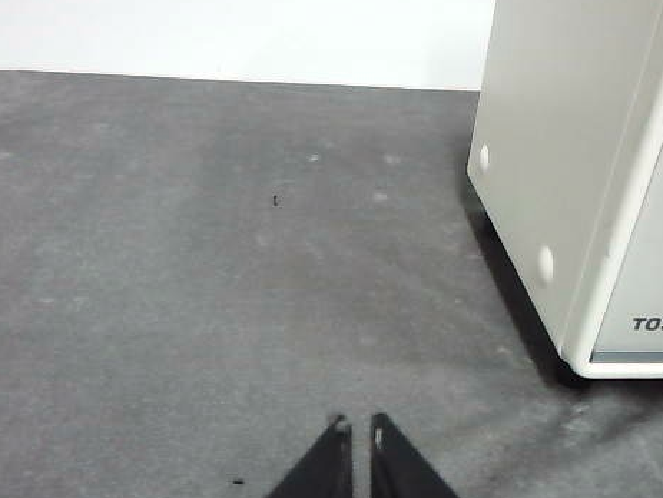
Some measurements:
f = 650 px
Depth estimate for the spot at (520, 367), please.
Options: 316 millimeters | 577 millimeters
316 millimeters
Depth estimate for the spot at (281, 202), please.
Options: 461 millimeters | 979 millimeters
461 millimeters
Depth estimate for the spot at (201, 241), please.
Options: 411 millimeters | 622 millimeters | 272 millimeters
411 millimeters
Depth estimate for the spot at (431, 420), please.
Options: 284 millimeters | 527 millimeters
284 millimeters
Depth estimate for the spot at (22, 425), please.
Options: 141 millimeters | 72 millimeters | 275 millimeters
275 millimeters
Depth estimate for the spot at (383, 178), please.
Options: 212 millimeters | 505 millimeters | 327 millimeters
505 millimeters
